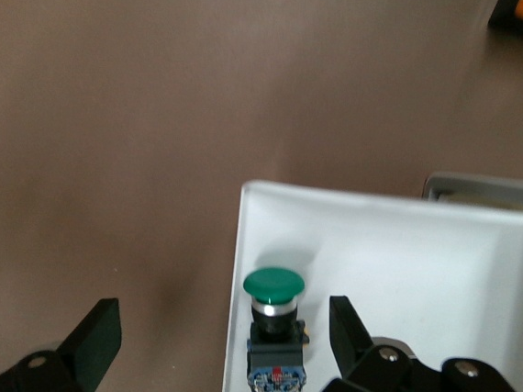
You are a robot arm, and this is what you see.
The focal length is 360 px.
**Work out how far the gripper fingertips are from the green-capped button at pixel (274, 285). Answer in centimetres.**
approx. 9 centimetres

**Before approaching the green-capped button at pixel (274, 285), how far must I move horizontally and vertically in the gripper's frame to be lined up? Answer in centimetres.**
right by 3 centimetres; down by 3 centimetres

